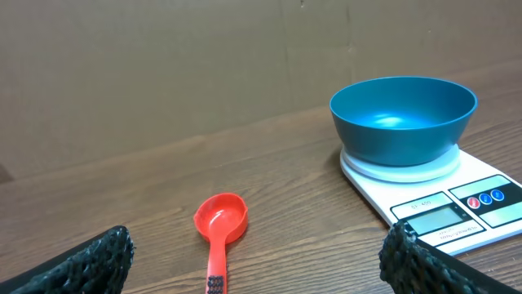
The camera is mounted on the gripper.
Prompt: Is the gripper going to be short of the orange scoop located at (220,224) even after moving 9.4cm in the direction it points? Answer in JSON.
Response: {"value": true}

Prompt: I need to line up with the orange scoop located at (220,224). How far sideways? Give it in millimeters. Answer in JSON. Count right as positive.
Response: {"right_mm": -51}

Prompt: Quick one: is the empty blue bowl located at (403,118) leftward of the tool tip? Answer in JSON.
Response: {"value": false}

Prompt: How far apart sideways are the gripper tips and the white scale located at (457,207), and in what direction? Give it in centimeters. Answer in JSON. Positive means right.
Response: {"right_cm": 20.5}

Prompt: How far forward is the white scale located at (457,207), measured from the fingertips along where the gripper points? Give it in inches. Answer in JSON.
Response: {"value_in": 5.9}

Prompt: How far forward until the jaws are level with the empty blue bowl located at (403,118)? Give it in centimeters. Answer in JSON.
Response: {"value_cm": 30.9}

